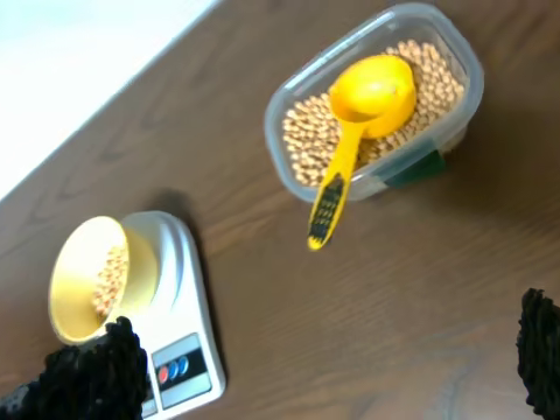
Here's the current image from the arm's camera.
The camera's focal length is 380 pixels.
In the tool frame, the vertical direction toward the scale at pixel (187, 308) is down.
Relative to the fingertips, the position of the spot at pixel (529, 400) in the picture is lower.
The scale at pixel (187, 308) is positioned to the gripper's left.
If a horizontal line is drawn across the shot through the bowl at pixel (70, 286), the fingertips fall below it.
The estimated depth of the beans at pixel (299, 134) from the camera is 12.3in.
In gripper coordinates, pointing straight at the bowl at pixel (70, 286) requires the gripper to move down.
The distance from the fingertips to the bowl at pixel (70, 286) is 15.8in.
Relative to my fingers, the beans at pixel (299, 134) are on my left.
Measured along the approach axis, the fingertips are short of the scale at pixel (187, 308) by 8.8in.
